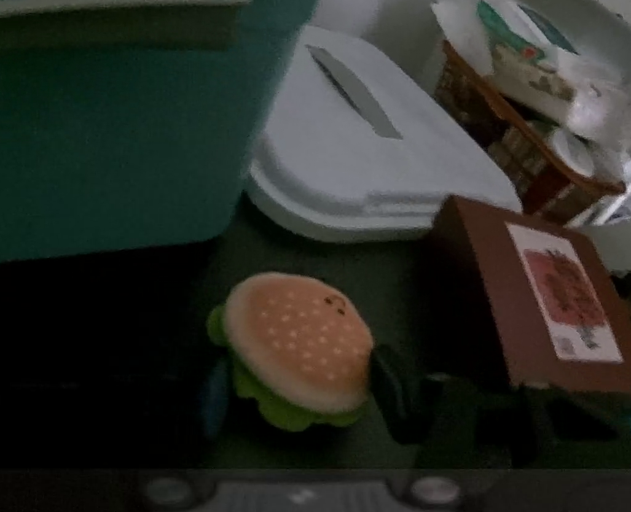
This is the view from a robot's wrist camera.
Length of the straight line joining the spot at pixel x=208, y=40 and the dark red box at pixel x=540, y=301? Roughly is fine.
7 in
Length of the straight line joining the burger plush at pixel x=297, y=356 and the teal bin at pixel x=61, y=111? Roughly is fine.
4 in
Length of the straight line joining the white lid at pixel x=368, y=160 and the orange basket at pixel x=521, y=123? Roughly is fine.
6 in
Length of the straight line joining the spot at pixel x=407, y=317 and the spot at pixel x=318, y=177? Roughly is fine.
3 in
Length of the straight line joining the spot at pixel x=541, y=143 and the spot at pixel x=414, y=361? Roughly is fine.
8 in
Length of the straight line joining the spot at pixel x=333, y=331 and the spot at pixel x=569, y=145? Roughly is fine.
12 in
